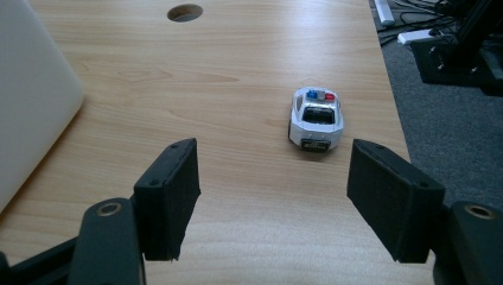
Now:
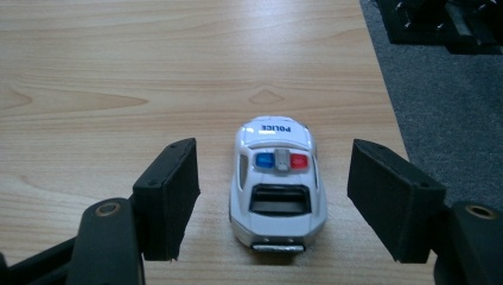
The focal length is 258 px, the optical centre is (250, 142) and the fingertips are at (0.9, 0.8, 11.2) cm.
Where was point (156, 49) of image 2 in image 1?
[242, 53]
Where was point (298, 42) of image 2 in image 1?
[332, 53]
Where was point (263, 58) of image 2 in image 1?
[309, 61]
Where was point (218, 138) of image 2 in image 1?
[281, 100]
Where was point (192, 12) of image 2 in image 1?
[264, 34]
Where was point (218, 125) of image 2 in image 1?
[281, 94]
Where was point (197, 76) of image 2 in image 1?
[268, 68]
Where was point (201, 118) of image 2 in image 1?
[270, 90]
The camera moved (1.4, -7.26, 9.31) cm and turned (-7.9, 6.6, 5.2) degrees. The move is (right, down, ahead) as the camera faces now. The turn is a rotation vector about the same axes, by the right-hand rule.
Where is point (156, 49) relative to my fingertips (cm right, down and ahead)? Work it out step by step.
Same point in image 1: (242, 53)
Lens distortion: small
Corrected for the turn = (242, 53) rotated by (7.9, -6.6, -5.2) degrees = (200, 12)
Shift in x = 200 - 156 = 44 px
Pixels from centre = 200 - 250 = -50 px
Depth = (focal length * move right - pixels from centre * move ahead) / shift = (258 * 1.4 - (-50) * 9.31) / 44 = (361.2 - (-465.5)) / 44 = 826.7 / 44 = 18.8 cm
Right of the camera = (x - centre x) * depth / focal length = (156 - 250) * 18.8 / 258 = -6.8 cm
Down from the camera = (y - centre y) * depth / focal length = (49 - 142) * 18.8 / 258 = -6.8 cm
From the fingertips = (right, down, depth) - fingertips = (-6.8, -6.8, 18.8) - (0.9, 0.8, 11.2) = (-7.7, -7.6, 7.6) cm
Between the fingers? no
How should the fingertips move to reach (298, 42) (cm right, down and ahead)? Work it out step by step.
Same point in image 1: (332, 53)
Lens distortion: small
Corrected for the turn = (332, 53) rotated by (7.9, -6.6, -5.2) degrees = (294, 8)
Shift in y = 8 - 42 = -34 px
Pixels from centre = 8 - 142 = -134 px
Depth = (focal length * move down - pixels from centre * move ahead) / shift = (258 * (-7.26) - (-134) * 9.31) / (-34) = (-1873.08 - (-1247.54)) / (-34) = -625.54 / (-34) = 18.4 cm
Right of the camera = (x - centre x) * depth / focal length = (298 - 250) * 18.4 / 258 = 3.4 cm
Down from the camera = (y - centre y) * depth / focal length = (42 - 142) * 18.4 / 258 = -7.1 cm
From the fingertips = (right, down, depth) - fingertips = (3.4, -7.1, 18.4) - (0.9, 0.8, 11.2) = (2.5, -7.9, 7.2) cm
Between the fingers? no
